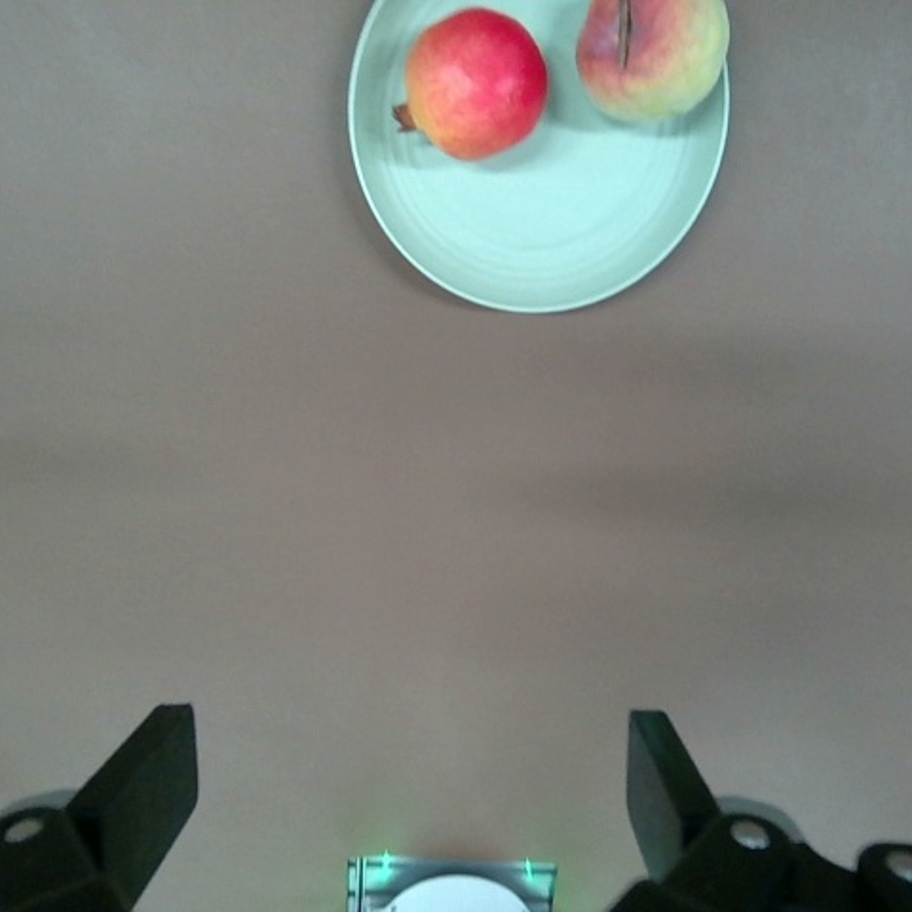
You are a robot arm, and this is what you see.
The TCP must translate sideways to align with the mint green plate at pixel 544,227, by 6 cm to the right.
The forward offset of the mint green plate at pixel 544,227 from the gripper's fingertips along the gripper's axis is 33 cm.
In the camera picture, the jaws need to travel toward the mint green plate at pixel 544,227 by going up.
